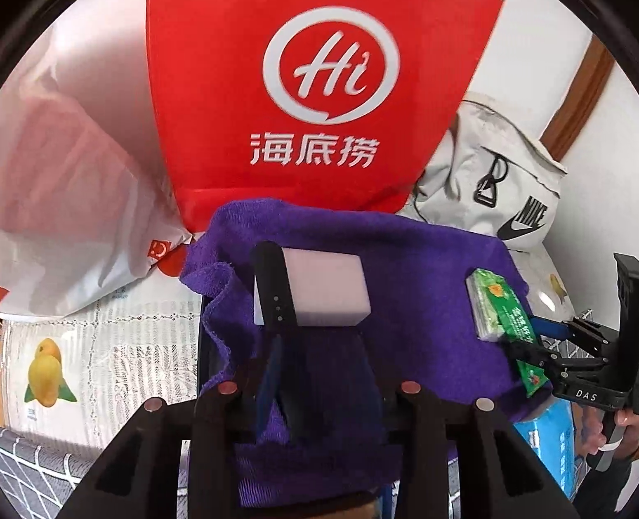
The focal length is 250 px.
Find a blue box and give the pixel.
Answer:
(553,447)

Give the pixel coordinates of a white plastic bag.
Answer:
(67, 195)

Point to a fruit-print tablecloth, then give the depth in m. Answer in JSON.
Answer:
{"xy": [116, 339], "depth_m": 0.146}

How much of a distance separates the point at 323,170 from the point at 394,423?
0.581ft

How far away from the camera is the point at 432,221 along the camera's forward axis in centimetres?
28.7

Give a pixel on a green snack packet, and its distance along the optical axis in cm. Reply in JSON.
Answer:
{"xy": [504, 314], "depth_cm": 20.0}

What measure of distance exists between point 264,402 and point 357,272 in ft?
0.42

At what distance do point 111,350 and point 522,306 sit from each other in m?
0.41

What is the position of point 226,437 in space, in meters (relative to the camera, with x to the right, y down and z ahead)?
(-0.025, 0.047, 0.053)

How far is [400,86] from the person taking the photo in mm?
137

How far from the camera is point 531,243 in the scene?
0.31 metres

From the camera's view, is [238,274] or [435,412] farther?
[238,274]

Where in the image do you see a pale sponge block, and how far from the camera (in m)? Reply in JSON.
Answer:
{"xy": [326, 290], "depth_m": 0.171}

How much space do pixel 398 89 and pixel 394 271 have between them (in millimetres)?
160

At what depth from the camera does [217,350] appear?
0.436 feet

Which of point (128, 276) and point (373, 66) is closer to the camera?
point (373, 66)

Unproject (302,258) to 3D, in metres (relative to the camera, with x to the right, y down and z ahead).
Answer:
(-0.011, -0.001, 0.176)

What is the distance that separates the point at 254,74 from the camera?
0.378ft

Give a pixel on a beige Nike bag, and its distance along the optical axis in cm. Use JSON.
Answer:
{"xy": [500, 195], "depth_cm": 23.5}

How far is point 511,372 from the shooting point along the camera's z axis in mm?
194

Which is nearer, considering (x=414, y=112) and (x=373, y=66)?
(x=373, y=66)

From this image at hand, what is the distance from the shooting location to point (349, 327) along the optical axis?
0.19m

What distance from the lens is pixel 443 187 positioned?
258mm
